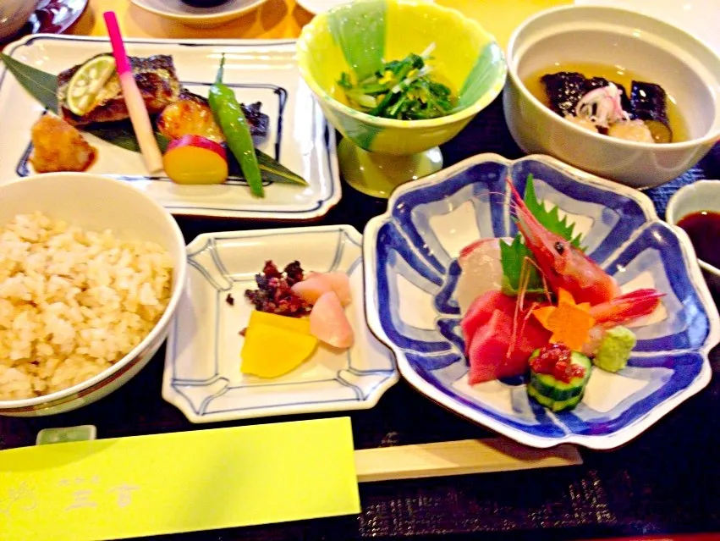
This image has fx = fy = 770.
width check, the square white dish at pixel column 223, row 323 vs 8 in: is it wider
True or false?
false

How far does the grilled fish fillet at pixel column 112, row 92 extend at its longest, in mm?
approximately 76 mm

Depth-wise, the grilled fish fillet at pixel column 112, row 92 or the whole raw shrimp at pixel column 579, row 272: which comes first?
the whole raw shrimp

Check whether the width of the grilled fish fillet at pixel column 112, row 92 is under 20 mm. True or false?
false

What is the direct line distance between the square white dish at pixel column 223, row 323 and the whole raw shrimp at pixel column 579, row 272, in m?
approximately 0.188 m

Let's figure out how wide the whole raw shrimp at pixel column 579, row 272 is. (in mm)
approximately 23 mm

